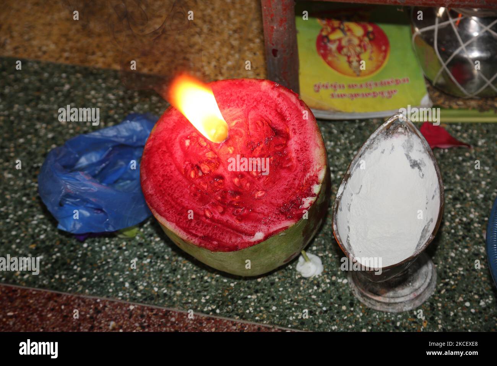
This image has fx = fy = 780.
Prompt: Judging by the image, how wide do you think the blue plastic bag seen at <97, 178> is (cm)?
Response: 13.5 cm.

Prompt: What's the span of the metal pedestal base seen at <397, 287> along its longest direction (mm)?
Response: 72 mm.

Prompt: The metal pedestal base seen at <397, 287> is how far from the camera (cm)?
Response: 67.7 cm.

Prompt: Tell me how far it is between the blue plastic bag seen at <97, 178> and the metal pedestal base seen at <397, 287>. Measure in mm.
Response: 301 mm.

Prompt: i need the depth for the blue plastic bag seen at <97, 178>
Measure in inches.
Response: 29.6 in.

